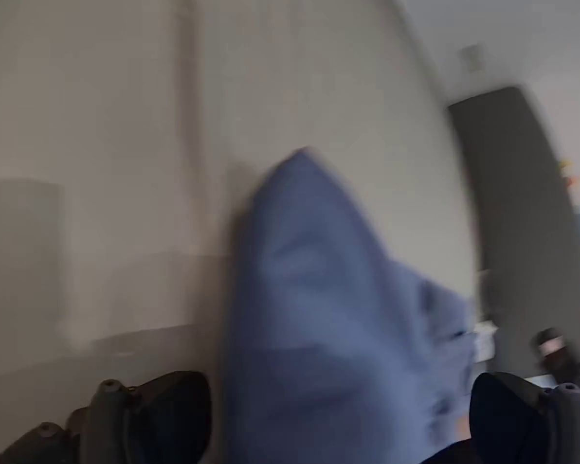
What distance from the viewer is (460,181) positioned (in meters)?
0.983

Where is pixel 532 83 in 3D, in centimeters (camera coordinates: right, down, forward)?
(132.7, -90.6, 101.7)

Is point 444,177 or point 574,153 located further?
point 574,153

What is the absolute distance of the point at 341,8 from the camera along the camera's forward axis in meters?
0.272

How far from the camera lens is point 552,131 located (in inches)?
35.20

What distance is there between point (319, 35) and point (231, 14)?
10.8 centimetres

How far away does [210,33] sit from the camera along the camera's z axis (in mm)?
115

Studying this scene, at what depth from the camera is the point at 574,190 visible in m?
0.755

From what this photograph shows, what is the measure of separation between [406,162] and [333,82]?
6.98 inches

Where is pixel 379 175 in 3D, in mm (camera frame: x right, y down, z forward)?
(84, -55, 250)

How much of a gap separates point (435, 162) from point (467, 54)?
1097mm

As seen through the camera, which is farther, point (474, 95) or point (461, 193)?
point (474, 95)

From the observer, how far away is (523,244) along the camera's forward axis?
2.701 ft

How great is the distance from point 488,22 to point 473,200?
36.47 inches

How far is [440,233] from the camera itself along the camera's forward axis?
0.428 m

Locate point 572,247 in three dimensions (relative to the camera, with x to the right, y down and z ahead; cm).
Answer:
(106.4, 4.5, 66.8)

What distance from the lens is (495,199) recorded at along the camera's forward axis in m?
0.976

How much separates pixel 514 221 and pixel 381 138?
102.2 centimetres

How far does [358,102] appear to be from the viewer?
0.244 meters

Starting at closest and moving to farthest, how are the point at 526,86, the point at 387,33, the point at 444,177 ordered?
the point at 387,33
the point at 444,177
the point at 526,86

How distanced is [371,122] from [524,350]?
3.344ft

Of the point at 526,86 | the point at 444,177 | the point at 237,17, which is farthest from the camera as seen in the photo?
the point at 526,86

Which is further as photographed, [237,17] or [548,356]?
[548,356]
